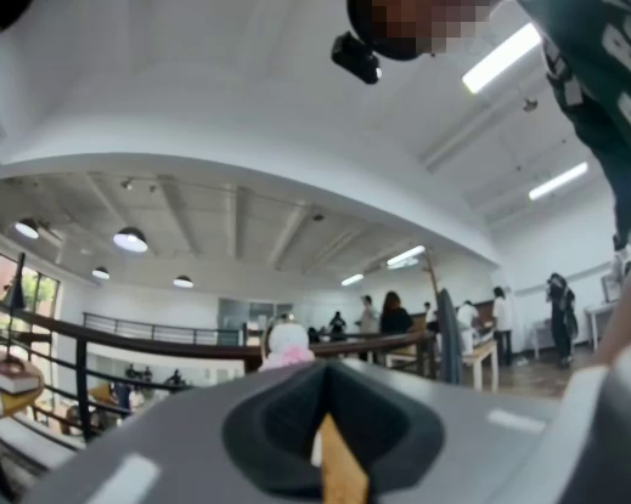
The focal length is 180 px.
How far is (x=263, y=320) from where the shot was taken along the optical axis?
6129 mm

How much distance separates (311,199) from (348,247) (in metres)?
3.877

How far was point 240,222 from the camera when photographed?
4.501 meters

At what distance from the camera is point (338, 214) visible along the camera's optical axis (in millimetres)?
4021

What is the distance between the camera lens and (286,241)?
4.907 meters

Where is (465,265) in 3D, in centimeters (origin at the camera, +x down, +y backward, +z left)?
(28.7, -411.4, -406.4)

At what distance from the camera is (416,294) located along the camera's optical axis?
502.6cm

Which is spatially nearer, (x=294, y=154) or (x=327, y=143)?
(x=294, y=154)

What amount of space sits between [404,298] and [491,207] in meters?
3.561

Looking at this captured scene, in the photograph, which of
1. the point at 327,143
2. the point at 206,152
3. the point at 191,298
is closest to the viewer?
the point at 206,152

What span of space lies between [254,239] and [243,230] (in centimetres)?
55.0

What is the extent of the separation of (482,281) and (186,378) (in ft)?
29.924

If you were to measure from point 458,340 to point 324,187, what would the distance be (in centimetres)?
158.9

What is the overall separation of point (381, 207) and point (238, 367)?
6.458 meters

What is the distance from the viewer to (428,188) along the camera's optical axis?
7.780ft

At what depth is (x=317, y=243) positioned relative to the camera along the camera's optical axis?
206.59 inches

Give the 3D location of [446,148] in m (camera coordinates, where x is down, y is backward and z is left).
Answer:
(-1.650, -2.282, -1.988)

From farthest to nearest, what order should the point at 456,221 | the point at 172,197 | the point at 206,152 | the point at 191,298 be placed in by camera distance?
the point at 191,298, the point at 172,197, the point at 456,221, the point at 206,152

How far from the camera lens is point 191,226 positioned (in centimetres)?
442.6

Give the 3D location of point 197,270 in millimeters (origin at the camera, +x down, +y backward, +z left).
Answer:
(555, -5650, 4009)

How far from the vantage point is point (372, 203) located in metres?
1.636

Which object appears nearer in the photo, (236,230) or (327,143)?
(327,143)

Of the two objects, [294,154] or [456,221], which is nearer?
[294,154]
